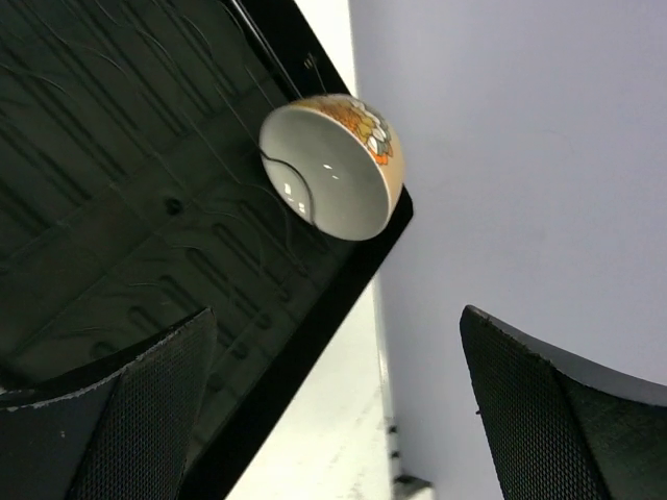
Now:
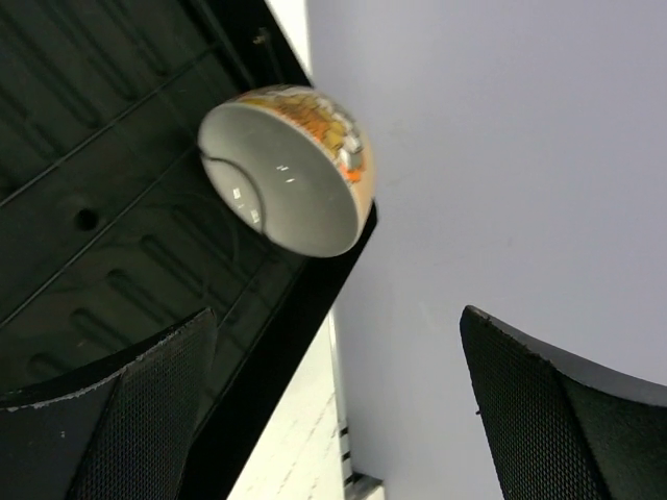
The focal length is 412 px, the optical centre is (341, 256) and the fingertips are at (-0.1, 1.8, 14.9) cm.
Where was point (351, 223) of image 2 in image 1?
[383, 204]
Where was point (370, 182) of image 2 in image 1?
[399, 169]
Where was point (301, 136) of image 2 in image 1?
[337, 128]
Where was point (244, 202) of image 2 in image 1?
[294, 196]
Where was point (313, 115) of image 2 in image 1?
[347, 111]
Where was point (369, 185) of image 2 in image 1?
[398, 171]
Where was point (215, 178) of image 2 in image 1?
[272, 176]
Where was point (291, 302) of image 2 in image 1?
[335, 283]
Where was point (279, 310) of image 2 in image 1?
[325, 289]
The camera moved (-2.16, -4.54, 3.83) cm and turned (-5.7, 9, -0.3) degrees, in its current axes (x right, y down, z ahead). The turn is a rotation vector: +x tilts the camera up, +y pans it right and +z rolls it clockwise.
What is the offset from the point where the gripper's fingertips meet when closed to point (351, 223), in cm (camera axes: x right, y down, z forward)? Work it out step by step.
In image 1: (383, 204)
Lens distortion: small
With the camera's turn undone = (383, 204) rotated by (5.7, -9, 0.3) degrees = (319, 162)
Disparity in y = 162 − 223 = -61 px
Pixels from centre = 162 − 256 = -94 px
Depth = (focal length × move down − pixels from centre × move ahead) / disparity = (412 × (-4.54) − (-94) × 3.83) / (-61) = (-1870.48 − (-360.02)) / (-61) = -1510.46 / (-61) = 24.8 cm
Right of the camera = (x − centre x) × depth / focal length = (351 − 341) × 24.8 / 412 = 0.6 cm
Down from the camera = (y − centre y) × depth / focal length = (223 − 256) × 24.8 / 412 = -2.0 cm
From the fingertips = (right, down, depth) − fingertips = (0.6, -2.0, 24.8) − (-0.1, 1.8, 14.9) = (0.7, -3.8, 9.9) cm
Between the fingers? no
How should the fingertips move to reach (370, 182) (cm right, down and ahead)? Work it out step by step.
In image 1: (399, 169)
Lens distortion: small
With the camera's turn undone = (399, 169) rotated by (5.7, -9, 0.3) degrees = (335, 126)
Disparity in y = 126 − 182 = -56 px
Pixels from centre = 126 − 256 = -130 px
Depth = (focal length × move down − pixels from centre × move ahead) / disparity = (412 × (-4.54) − (-130) × 3.83) / (-56) = (-1870.48 − (-497.9)) / (-56) = -1372.58 / (-56) = 24.5 cm
Right of the camera = (x − centre x) × depth / focal length = (370 − 341) × 24.5 / 412 = 1.7 cm
Down from the camera = (y − centre y) × depth / focal length = (182 − 256) × 24.5 / 412 = -4.4 cm
From the fingertips = (right, down, depth) − fingertips = (1.7, -4.4, 24.5) − (-0.1, 1.8, 14.9) = (1.8, -6.2, 9.6) cm
Between the fingers? no
